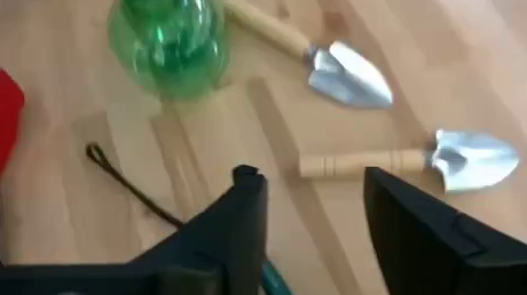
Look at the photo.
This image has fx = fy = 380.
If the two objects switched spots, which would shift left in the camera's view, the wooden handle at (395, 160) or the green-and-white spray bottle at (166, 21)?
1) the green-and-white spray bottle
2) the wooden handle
2
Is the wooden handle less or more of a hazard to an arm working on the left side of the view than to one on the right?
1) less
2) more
1
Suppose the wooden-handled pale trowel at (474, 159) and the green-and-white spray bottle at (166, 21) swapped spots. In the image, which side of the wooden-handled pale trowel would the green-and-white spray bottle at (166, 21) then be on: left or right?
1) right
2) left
1
